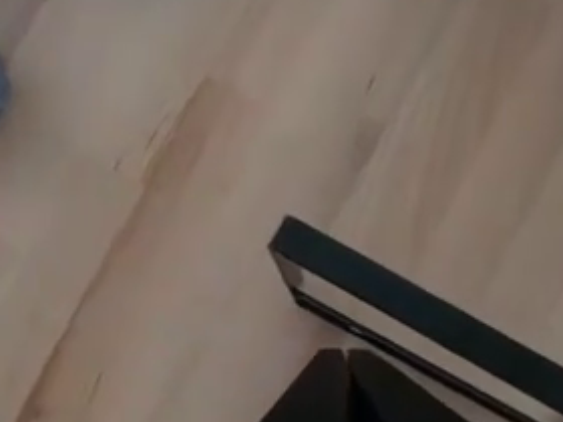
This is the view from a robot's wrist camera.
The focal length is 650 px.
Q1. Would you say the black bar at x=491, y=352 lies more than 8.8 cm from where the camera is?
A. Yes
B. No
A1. A

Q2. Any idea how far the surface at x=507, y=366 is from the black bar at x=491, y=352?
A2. 0.6 cm.

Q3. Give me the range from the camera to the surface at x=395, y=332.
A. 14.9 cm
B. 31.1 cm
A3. B

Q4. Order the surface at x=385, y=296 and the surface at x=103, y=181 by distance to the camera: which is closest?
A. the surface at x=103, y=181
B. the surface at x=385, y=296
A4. B

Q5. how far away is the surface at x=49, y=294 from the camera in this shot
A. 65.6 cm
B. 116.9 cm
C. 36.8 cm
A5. C

